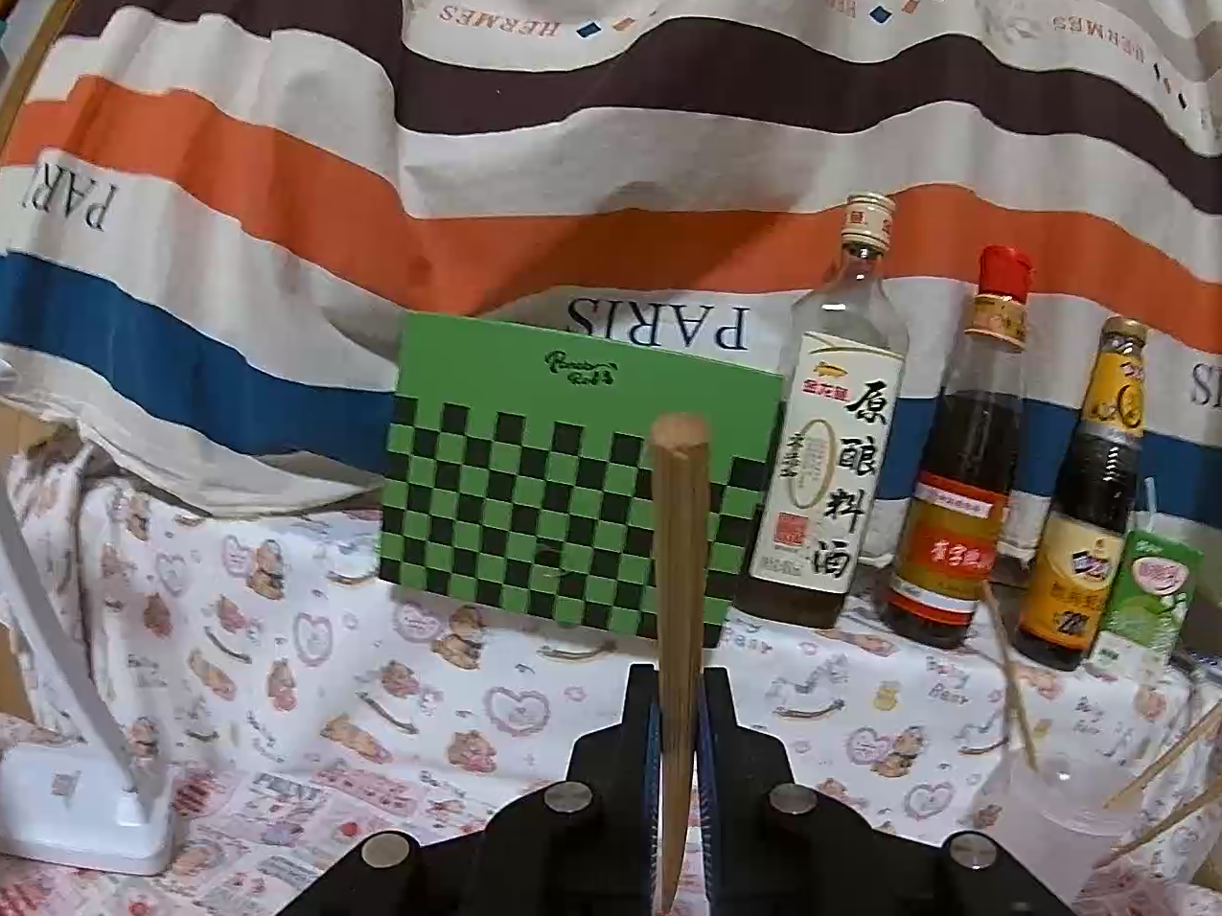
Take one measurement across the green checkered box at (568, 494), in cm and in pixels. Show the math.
Physical size ≈ 13.0 cm
Endpoints: (545, 620), (598, 339)
Size in pixels = √((598 − 545)² + (620 − 339)²) = 286 px
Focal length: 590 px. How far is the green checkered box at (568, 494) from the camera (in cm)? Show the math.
Distance = focal length × physical size / size in pixels = 590 × 13.0 / 286 = 26.8 cm
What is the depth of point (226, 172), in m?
0.231
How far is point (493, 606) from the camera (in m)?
0.269
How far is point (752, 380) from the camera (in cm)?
24.4
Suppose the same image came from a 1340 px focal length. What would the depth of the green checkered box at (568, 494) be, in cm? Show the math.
Distance = focal length × physical size / size in pixels = 1340 × 13.0 / 286 = 60.9 cm
